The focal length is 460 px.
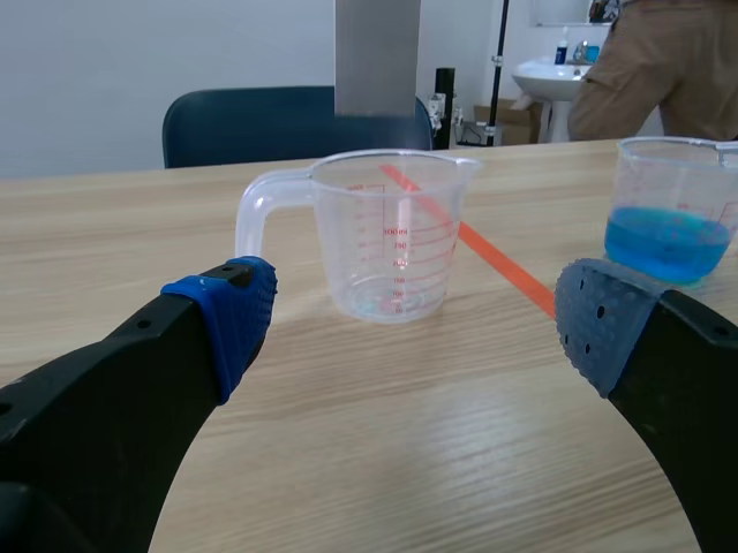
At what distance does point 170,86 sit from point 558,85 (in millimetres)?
2001

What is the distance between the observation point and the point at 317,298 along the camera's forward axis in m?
0.301

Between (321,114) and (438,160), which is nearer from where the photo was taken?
(438,160)

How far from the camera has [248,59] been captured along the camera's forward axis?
1.017 metres

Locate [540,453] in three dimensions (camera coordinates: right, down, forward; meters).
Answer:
(0.070, 0.071, 0.190)

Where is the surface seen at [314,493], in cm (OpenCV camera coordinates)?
(-2.2, 8.0, 17.2)

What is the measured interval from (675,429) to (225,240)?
35.8 cm

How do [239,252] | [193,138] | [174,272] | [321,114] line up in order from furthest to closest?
[321,114] → [193,138] → [174,272] → [239,252]

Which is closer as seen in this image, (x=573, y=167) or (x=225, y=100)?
(x=573, y=167)

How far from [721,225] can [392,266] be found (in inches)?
8.91

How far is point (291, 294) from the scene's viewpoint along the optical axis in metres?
0.306

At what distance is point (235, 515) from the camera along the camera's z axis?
164mm

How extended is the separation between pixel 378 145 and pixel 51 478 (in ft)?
2.432

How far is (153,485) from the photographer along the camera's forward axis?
82mm

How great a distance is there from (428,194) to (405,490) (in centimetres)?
13.5

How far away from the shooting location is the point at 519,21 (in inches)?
101.08

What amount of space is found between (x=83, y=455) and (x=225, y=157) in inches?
27.48

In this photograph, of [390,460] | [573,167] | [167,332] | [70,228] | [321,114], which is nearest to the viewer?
[167,332]

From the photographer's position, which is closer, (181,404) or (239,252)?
(181,404)

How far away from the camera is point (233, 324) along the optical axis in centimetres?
10.6

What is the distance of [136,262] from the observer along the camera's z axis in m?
0.347

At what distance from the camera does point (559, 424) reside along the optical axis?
204 millimetres

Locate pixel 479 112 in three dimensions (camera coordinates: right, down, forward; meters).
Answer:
(0.598, -0.974, 2.547)
